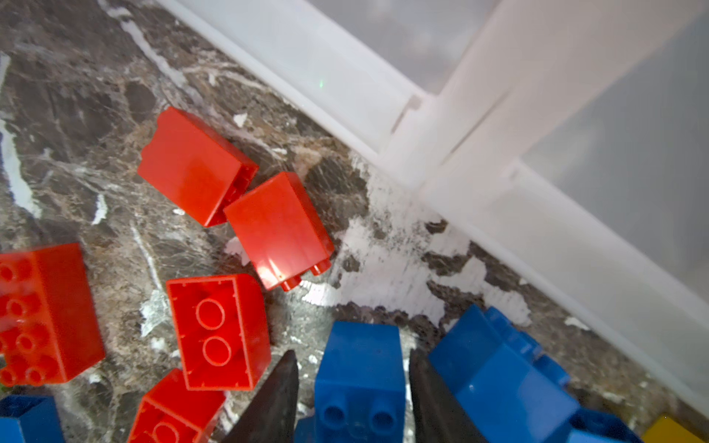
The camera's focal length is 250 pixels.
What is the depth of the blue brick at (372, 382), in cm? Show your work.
True size ≈ 3.1 cm
Edge pixels: (315, 381), (405, 383)
Size in the image = sqrt((405 - 315)^2 + (383 - 381)^2) = 90 px
Distance = focal length * true size / size in the image = 250 * 3.1 / 90 = 8.6 cm
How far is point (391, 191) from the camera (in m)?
0.11
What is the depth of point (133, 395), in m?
0.14
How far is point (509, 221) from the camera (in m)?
0.07
